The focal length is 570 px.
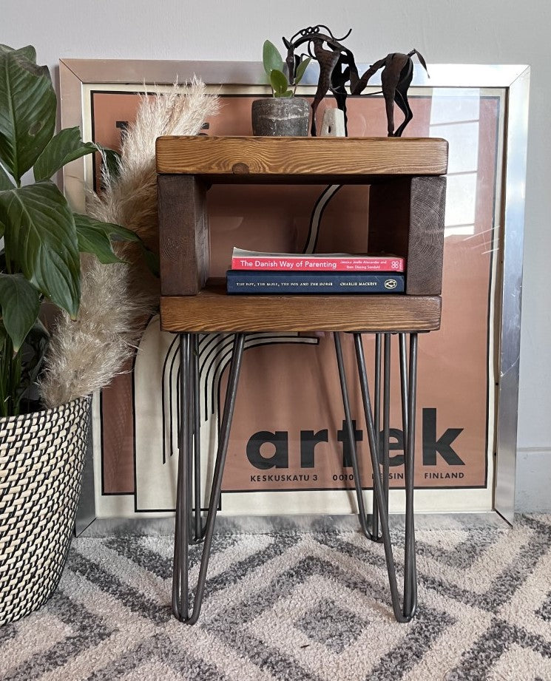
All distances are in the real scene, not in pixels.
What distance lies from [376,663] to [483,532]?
531 mm

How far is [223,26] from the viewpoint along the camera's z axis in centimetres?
120

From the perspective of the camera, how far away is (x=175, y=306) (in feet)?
2.95

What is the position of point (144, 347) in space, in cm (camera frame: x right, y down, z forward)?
(-29, 1, 126)

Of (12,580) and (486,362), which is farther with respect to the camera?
(486,362)

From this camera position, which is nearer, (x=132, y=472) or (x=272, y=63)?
(x=272, y=63)

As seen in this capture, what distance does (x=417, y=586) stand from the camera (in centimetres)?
107

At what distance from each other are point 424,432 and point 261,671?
65 centimetres

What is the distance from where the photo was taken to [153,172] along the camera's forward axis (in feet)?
3.27

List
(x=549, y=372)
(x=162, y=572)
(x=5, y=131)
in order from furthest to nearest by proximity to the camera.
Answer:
(x=549, y=372) → (x=162, y=572) → (x=5, y=131)

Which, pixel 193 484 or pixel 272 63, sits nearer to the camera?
pixel 272 63

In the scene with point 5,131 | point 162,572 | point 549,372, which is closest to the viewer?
point 5,131

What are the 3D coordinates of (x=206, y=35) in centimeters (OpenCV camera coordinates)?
(-14, -64, 120)

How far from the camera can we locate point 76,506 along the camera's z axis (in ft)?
3.50

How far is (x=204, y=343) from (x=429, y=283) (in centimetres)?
54

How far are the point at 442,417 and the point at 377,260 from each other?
1.77 feet

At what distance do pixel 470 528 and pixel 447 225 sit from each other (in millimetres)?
688

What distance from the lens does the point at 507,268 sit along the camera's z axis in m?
1.27

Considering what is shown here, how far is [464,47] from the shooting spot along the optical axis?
1.22 metres

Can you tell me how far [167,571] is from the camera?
113 centimetres

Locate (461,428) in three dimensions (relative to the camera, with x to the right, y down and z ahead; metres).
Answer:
(0.42, 0.20, 1.31)

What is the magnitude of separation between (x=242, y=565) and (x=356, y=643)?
31 centimetres

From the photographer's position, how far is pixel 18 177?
35.9 inches
